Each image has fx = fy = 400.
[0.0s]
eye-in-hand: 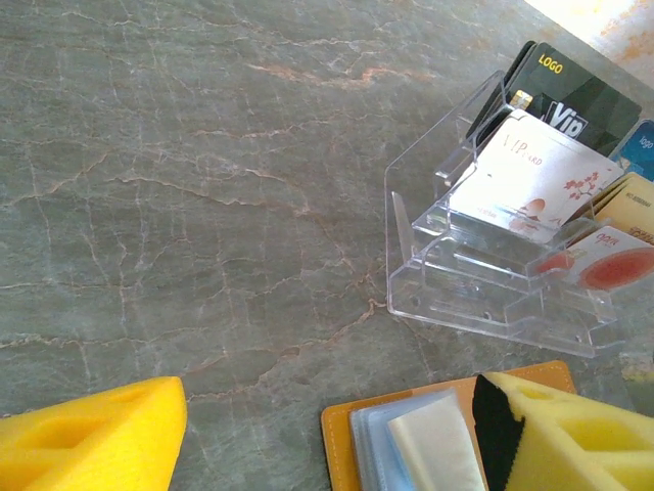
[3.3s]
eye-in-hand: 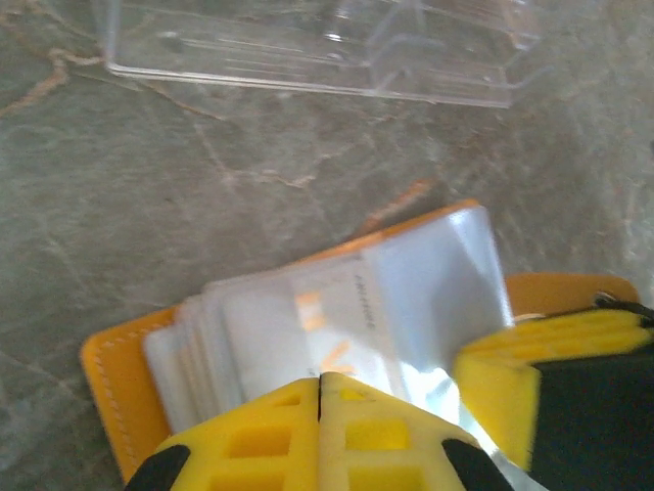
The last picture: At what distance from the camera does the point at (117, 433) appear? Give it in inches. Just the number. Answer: 3.9
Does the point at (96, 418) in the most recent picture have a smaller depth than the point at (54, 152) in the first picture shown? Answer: yes
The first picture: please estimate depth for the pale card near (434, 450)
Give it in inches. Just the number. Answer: 7.6
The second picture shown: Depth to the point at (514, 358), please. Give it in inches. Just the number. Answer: 5.2
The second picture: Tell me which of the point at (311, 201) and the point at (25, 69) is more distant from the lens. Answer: point at (311, 201)
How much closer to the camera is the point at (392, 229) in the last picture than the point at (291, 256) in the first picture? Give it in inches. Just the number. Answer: 2.3
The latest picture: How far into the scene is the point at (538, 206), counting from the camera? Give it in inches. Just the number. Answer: 8.7
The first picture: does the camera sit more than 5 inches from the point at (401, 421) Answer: yes
